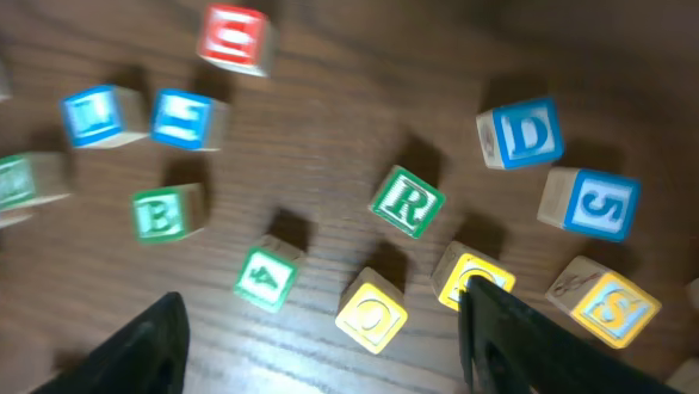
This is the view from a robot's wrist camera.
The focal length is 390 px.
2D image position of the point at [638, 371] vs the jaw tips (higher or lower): Lower
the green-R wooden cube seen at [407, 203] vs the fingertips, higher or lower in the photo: Higher
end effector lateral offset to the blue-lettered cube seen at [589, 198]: Right: 0.136 metres
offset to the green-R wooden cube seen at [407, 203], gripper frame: Right: 0.048 metres, down: 0.026 metres, forward: 0.108 metres
